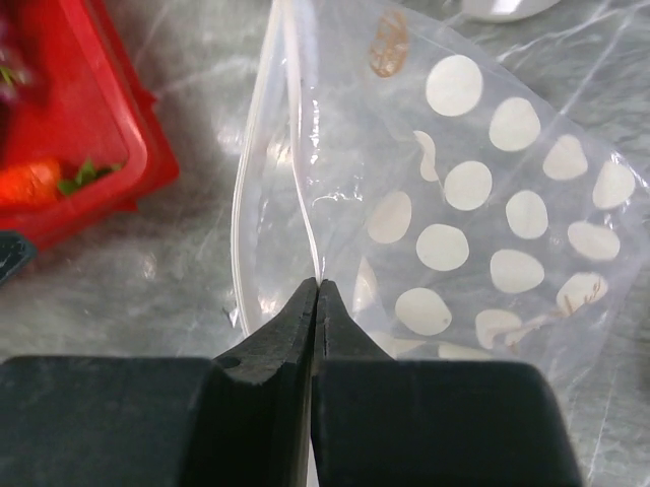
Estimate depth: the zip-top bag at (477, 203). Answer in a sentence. The zip-top bag at (477, 203) lies at roughly 11.6 in from the camera.
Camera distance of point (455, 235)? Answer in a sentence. From the lens, point (455, 235) is about 11.7 in away.
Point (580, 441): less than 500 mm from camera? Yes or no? Yes.
